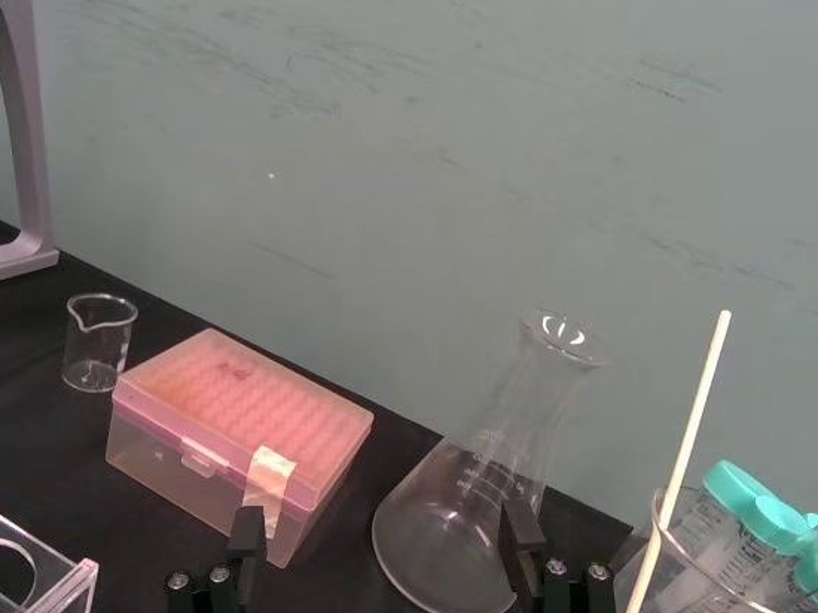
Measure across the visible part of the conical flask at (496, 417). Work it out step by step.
True size ~ 15.4 cm
Endpoints: (425, 610), (535, 313)
Size in the image = sqrt((535 - 425)**2 + (610 - 313)**2) = 317 px
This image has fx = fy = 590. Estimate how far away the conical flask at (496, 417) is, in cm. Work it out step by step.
Distance = focal length * true size / size in the image = 590 * 15.4 / 317 = 28.7 cm
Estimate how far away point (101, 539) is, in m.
0.266
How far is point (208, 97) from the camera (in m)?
0.682
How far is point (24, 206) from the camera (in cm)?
43.1
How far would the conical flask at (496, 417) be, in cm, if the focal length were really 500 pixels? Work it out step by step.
Distance = focal length * true size / size in the image = 500 * 15.4 / 317 = 24.3 cm
